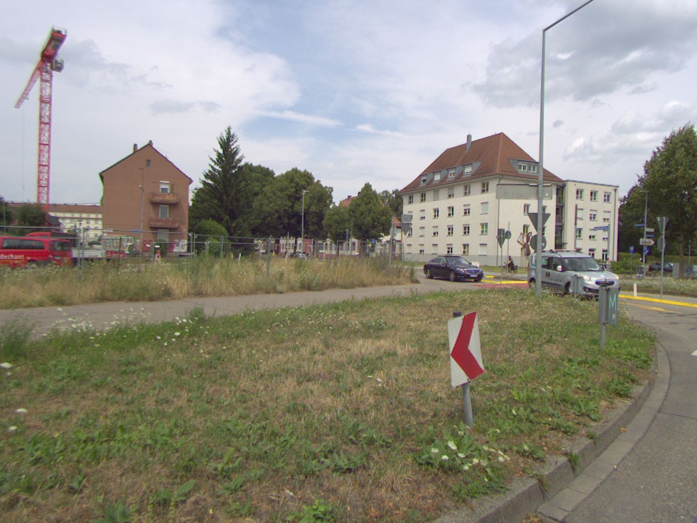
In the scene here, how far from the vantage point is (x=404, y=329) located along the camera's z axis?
368 inches

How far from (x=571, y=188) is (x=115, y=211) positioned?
59468 mm

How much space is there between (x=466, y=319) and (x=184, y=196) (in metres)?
52.9

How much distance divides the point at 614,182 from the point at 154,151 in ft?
210

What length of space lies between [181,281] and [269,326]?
21.8ft

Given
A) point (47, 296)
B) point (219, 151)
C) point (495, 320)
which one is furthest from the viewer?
point (219, 151)

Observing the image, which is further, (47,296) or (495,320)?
(47,296)

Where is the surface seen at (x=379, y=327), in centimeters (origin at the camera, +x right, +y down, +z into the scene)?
(59, 121, 936)

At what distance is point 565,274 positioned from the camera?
19.4m

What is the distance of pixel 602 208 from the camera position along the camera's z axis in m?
71.3

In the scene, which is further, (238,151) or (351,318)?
(238,151)

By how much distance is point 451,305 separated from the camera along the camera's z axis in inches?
526

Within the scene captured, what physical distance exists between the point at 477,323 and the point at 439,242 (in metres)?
65.8

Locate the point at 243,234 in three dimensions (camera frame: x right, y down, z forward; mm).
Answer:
(-15114, -3658, 69799)

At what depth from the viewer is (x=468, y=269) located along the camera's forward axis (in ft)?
95.3

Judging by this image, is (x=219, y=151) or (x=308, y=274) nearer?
(x=308, y=274)

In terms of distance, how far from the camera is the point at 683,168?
1423 inches

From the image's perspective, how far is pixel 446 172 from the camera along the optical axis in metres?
74.9

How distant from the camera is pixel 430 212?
77263mm

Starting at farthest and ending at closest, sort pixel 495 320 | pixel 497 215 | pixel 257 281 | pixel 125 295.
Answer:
pixel 497 215
pixel 257 281
pixel 125 295
pixel 495 320

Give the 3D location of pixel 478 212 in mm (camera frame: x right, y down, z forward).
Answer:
(17703, -6464, 66855)

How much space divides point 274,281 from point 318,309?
19.1 ft

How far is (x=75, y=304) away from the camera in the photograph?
1210 cm
